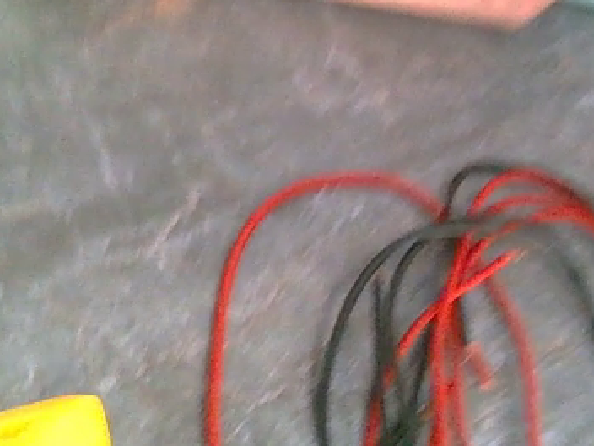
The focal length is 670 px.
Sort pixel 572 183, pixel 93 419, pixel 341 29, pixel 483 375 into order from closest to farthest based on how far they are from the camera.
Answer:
pixel 93 419 < pixel 483 375 < pixel 341 29 < pixel 572 183

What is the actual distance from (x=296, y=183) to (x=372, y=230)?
0.103 feet

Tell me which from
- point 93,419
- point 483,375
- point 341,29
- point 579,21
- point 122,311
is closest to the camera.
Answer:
point 93,419

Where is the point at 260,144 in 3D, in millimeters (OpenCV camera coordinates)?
(-12, -26, 224)

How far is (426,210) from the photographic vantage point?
0.796 feet

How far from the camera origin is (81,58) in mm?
208

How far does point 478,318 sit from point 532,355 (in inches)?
1.01

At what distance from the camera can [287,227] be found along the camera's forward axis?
0.216m

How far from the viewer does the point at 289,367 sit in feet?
0.655

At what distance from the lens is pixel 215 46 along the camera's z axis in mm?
230

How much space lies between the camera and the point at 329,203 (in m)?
0.226

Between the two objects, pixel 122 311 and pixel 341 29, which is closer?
pixel 122 311

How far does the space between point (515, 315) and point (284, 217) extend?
0.095m

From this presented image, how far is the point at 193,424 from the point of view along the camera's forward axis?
7.21 inches

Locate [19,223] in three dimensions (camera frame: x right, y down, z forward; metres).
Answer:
(-0.074, 0.000, 0.184)

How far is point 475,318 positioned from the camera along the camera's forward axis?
234 millimetres

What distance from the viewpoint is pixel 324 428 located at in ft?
0.642

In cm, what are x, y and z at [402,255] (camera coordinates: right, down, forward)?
(3.7, 1.1, 23.2)

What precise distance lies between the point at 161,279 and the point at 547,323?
0.145m

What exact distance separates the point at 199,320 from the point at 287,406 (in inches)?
1.39

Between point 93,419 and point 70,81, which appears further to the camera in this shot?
point 70,81

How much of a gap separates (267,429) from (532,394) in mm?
99
